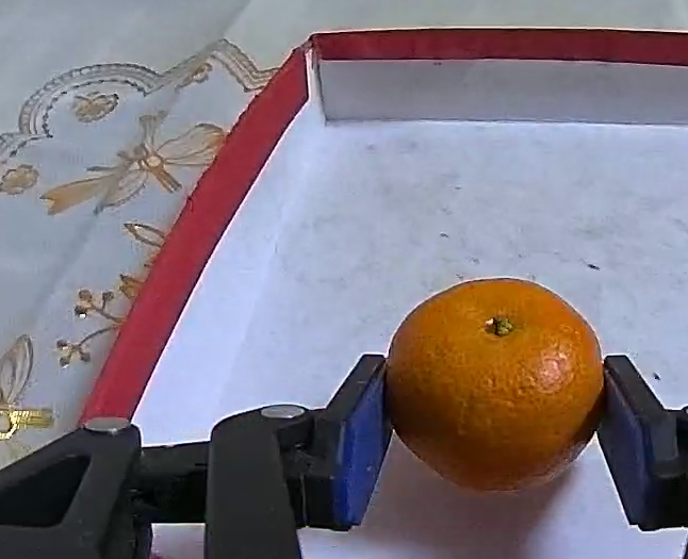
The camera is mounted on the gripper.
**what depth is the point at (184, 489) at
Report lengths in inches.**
4.0 in

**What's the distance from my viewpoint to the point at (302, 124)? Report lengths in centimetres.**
27.4 cm

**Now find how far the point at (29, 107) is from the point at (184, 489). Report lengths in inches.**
11.5 in

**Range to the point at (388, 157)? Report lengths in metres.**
0.274 m

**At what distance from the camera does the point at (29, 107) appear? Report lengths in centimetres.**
34.4 cm

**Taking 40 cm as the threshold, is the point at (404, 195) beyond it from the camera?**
No

